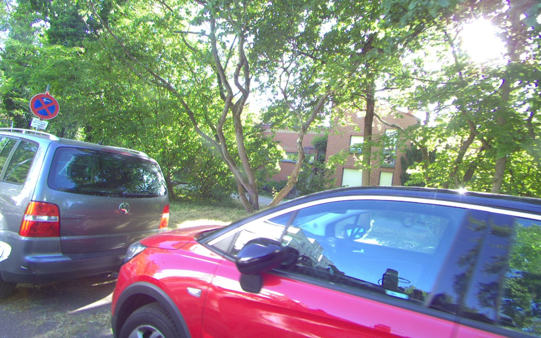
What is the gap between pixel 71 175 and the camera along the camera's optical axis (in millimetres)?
2654

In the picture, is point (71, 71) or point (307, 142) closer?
point (71, 71)

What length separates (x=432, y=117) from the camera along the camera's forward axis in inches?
184

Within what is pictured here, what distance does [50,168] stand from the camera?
2.59 meters

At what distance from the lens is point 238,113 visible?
8335 millimetres

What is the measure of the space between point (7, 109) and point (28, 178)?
14.6 metres

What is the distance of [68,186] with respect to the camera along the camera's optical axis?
2.64m

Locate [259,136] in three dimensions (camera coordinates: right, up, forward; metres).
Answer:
(-0.44, 1.33, 9.66)

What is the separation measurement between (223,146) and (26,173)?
6.15 m

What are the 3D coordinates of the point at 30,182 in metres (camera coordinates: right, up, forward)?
(-2.19, -0.05, 2.52)

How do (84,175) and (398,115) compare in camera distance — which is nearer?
(84,175)

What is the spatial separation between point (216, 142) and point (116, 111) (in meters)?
2.97

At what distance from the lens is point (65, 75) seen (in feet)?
25.8

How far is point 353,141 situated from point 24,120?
61.1ft

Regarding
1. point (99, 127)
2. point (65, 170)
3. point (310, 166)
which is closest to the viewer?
point (65, 170)

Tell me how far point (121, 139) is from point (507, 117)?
9.07 m

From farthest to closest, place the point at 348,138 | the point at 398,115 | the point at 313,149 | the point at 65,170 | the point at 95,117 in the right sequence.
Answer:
the point at 313,149 → the point at 348,138 → the point at 95,117 → the point at 398,115 → the point at 65,170

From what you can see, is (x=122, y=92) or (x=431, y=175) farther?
(x=122, y=92)

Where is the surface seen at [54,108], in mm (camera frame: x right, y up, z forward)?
(-5441, 1635, 6970)

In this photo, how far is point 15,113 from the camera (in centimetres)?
1223

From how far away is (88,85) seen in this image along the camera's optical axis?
7.04 metres

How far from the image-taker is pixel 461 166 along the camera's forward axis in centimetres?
766

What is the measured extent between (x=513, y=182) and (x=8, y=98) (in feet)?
64.9
